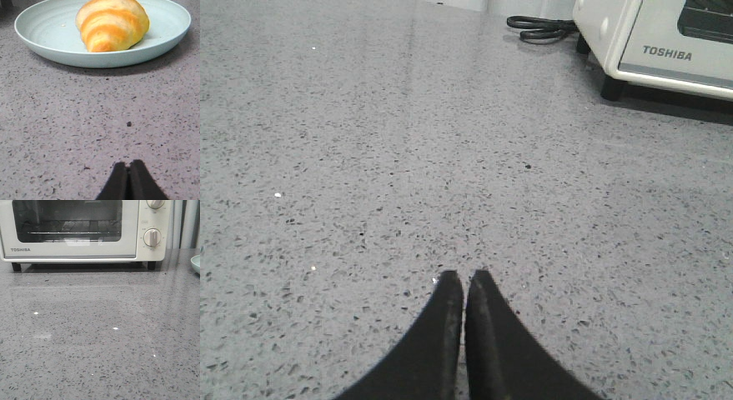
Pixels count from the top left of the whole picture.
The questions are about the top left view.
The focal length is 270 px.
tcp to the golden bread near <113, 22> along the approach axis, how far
Roughly 0.192 m.

